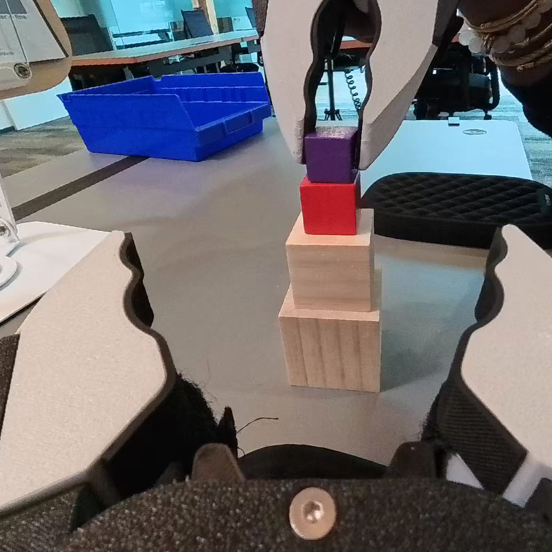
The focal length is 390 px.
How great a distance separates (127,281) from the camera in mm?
101

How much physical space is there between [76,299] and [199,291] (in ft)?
0.721

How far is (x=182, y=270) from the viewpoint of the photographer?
34.5cm

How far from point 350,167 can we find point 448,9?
2.75 inches

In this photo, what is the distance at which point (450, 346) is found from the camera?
231mm

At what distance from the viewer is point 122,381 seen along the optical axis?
0.252 feet

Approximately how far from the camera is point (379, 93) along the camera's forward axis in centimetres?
14.7

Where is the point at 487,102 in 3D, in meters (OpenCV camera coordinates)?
(1.167, -0.966, 1.960)

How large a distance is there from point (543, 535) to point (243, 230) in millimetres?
362

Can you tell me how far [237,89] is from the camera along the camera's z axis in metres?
0.714

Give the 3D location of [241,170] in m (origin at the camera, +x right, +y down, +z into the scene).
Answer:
(-0.046, -0.154, 0.549)

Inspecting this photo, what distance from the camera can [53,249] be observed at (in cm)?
40.4

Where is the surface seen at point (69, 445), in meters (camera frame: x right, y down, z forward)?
(-0.032, 0.026, 0.068)

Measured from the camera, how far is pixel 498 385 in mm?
68

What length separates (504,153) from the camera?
47.8 cm
